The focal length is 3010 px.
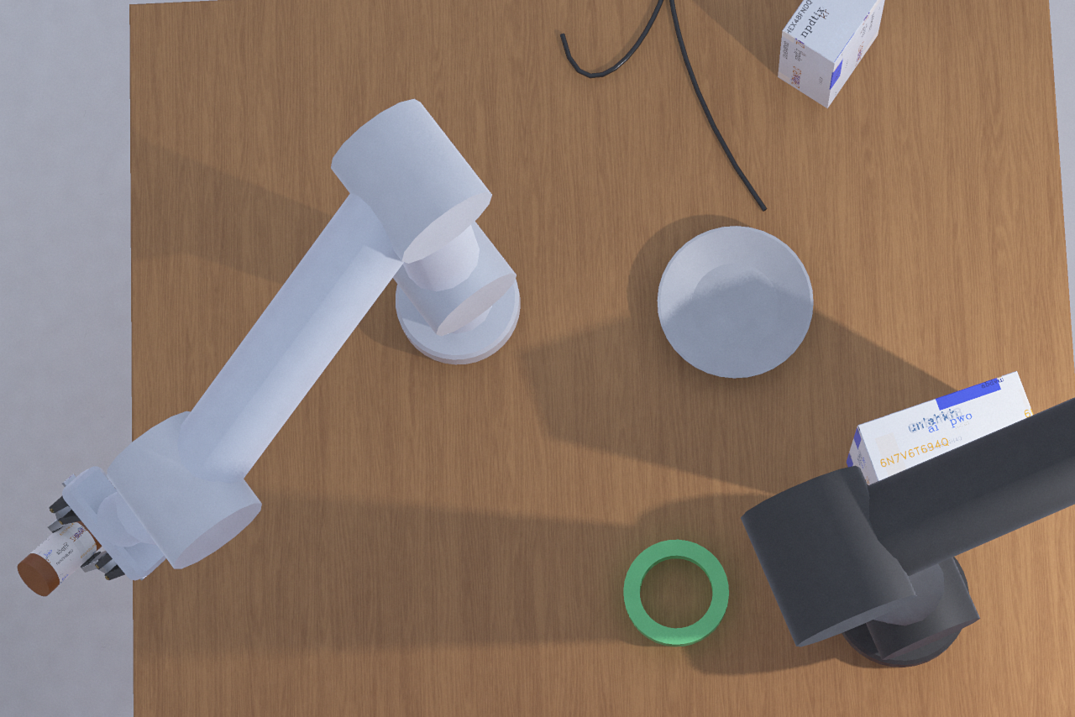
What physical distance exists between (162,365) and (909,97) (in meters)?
0.853

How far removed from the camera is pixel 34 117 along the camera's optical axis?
13.888 feet

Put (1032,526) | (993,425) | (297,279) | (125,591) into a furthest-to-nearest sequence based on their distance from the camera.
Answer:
(125,591) > (1032,526) > (993,425) > (297,279)

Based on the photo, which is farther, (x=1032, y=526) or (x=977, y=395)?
(x=1032, y=526)

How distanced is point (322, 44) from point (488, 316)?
1.196ft

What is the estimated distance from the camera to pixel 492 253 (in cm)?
299.6

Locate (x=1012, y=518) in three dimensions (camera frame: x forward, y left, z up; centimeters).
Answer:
(246.0, -38.9, -13.1)

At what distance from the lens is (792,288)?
10.462ft

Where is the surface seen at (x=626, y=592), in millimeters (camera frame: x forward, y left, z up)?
(3123, -92, -243)

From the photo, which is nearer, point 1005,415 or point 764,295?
point 1005,415

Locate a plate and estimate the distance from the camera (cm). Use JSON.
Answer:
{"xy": [735, 301], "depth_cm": 319.8}

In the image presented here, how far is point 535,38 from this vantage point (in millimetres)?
3271

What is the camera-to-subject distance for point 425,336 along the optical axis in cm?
317.6

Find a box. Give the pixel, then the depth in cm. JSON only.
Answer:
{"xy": [826, 44], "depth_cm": 308.0}

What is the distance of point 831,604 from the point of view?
2.404 metres

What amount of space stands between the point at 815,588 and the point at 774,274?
2.741 feet

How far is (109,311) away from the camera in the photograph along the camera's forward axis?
417.2 centimetres

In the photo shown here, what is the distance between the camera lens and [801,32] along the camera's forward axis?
3.084m

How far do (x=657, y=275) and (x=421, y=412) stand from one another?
29.1cm
